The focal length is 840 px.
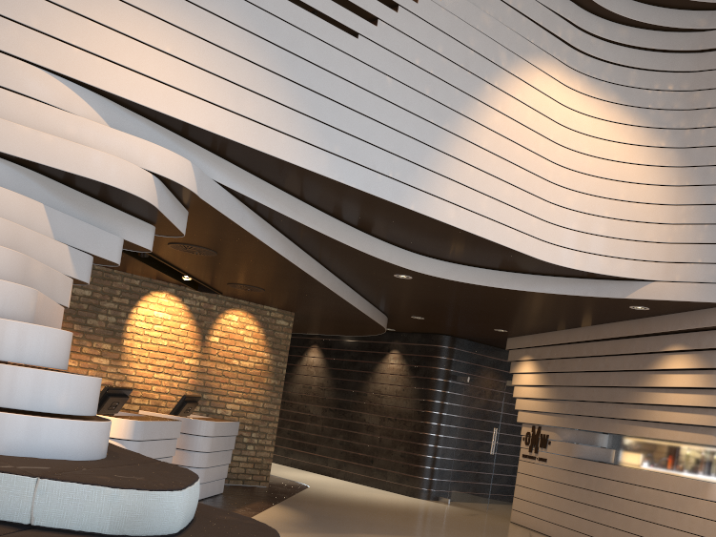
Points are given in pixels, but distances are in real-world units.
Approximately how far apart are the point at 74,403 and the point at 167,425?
442 cm

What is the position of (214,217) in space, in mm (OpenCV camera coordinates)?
(-1057, -364, 6355)

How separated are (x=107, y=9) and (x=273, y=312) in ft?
23.4

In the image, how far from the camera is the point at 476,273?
853 centimetres

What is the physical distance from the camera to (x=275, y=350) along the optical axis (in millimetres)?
11909

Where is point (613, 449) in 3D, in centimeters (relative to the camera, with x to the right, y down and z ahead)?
(318, 223, 1022)

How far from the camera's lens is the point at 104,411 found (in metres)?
7.66

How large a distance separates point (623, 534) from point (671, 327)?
8.23 feet

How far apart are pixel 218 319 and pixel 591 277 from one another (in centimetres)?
520

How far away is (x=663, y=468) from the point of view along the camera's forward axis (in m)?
9.26

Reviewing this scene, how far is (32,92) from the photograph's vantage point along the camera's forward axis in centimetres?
480

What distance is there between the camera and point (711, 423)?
7.98 metres

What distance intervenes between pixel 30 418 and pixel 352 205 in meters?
4.02

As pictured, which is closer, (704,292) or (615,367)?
(704,292)

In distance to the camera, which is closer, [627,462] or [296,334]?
[627,462]

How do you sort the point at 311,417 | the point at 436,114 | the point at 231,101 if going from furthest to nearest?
1. the point at 311,417
2. the point at 436,114
3. the point at 231,101

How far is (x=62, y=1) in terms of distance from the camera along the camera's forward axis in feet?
16.2

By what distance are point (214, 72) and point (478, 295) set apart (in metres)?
4.52

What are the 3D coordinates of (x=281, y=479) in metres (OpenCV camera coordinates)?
(-1.23, 3.36, 13.18)

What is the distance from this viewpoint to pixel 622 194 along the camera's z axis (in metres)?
8.10

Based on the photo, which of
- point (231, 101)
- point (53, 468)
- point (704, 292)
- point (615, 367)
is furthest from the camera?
point (615, 367)

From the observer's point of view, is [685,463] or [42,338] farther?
[685,463]

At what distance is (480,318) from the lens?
11.0m
